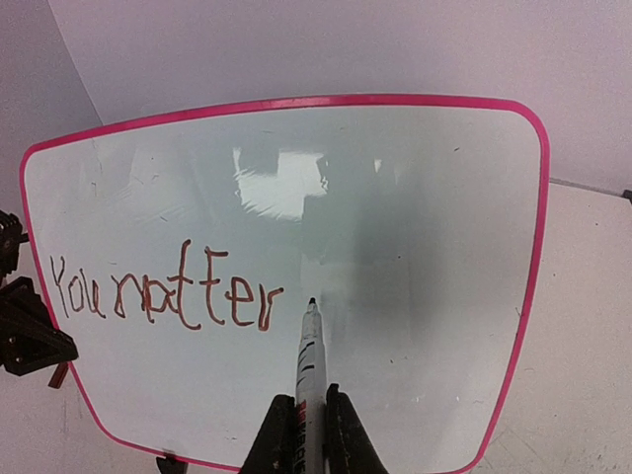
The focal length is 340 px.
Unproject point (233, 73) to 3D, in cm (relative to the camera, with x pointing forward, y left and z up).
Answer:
(51.5, 12.6, 27.6)

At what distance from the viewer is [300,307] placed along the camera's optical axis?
189mm

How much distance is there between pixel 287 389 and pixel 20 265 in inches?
22.99

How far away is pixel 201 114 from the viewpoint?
0.17m

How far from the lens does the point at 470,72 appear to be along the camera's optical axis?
403mm

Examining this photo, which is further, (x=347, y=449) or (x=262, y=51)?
(x=262, y=51)

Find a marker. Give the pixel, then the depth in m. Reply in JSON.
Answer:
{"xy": [308, 359], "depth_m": 0.114}

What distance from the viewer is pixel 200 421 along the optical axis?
22.8 centimetres

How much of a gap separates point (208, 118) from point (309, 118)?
0.05 meters

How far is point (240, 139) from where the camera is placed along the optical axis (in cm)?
16.7

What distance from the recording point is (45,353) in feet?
0.72

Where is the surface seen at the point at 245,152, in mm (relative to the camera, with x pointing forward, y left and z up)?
(168, 32, 44)

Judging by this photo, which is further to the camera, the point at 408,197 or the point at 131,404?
the point at 131,404

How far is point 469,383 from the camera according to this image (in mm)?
191

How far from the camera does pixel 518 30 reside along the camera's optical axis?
328mm

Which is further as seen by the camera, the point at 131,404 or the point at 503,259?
the point at 131,404

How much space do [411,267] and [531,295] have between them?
0.265 feet

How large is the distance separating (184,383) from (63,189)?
16.0 cm
